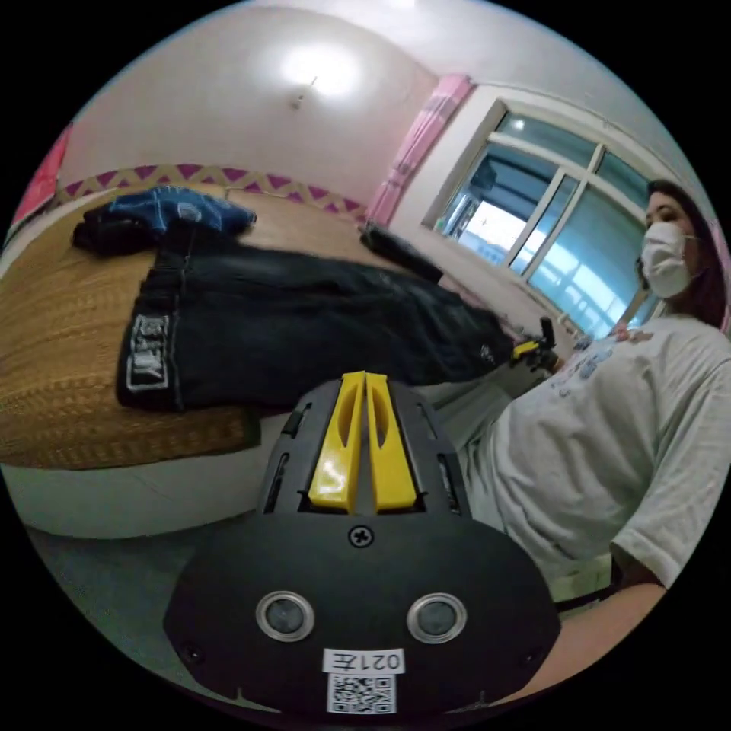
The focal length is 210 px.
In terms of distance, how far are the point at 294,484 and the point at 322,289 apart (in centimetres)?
33.1

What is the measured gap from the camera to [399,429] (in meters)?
0.088

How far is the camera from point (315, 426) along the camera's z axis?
85 millimetres

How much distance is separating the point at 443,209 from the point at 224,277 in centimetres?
209.4

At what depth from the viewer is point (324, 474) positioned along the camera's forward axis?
0.223 feet

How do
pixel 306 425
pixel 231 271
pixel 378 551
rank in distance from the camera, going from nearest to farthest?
pixel 378 551 < pixel 306 425 < pixel 231 271

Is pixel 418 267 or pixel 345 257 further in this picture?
pixel 418 267

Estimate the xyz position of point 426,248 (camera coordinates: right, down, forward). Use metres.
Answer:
(0.481, -1.051, 1.630)

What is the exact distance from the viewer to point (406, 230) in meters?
1.751

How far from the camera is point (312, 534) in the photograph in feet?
0.149

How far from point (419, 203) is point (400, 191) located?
28.3 centimetres

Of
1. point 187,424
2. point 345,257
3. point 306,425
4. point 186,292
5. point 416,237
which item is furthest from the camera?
point 416,237

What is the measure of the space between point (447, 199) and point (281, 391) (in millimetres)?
2200

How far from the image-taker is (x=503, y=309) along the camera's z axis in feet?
4.272

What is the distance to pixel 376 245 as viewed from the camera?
0.767 m

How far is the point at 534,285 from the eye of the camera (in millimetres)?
1222

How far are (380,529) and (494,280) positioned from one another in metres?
1.686

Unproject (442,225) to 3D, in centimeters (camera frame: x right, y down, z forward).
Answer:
(62.0, -126.2, 155.1)

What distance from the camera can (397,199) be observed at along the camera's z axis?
67.04 inches

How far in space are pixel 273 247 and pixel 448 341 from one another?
1.478 ft

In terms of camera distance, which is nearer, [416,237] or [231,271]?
[231,271]

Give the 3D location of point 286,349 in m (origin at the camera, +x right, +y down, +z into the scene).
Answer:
(-0.087, -0.023, 0.211)

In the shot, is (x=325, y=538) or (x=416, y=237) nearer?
(x=325, y=538)
